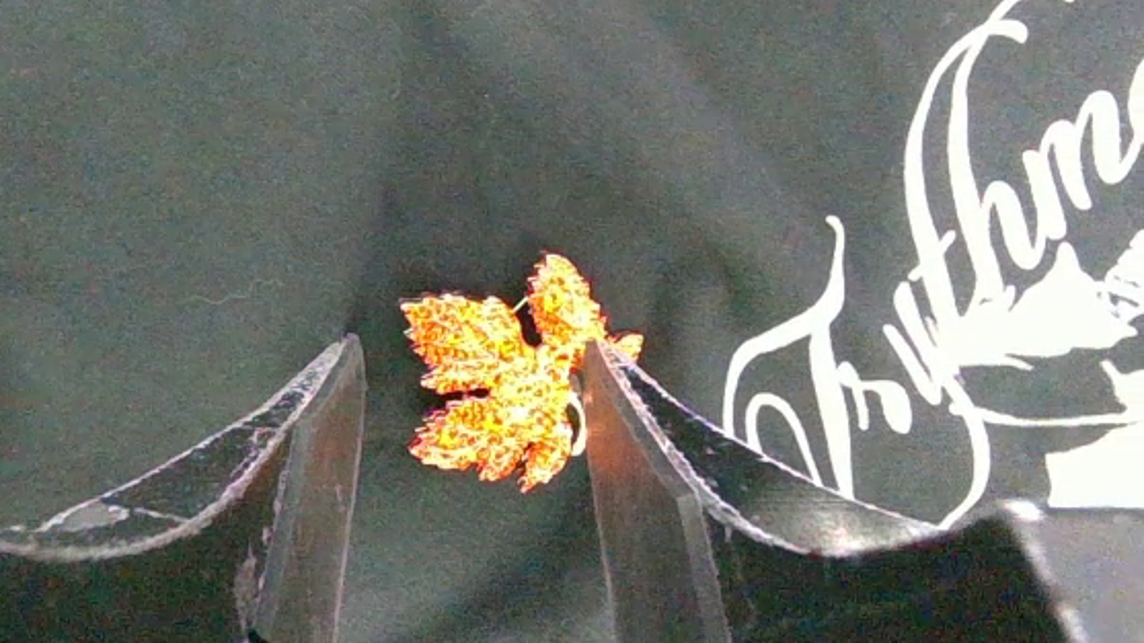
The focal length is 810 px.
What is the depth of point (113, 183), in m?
0.140
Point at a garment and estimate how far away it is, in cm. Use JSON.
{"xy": [229, 54], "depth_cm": 14.0}
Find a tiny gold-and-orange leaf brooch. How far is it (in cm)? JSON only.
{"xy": [508, 428], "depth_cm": 14.2}
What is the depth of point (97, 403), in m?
0.144
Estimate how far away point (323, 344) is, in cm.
14.6
